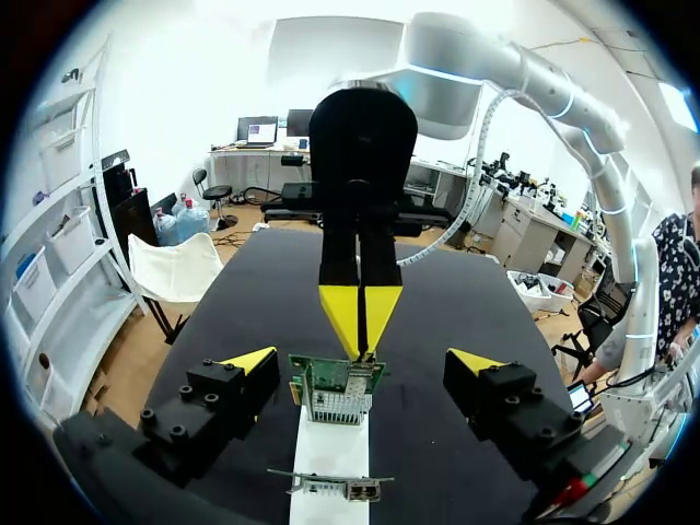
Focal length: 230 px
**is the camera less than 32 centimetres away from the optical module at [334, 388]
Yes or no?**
yes

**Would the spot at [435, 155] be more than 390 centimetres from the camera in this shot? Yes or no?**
no

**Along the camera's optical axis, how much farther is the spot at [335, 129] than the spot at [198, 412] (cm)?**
7.6

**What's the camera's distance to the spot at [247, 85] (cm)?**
202.3

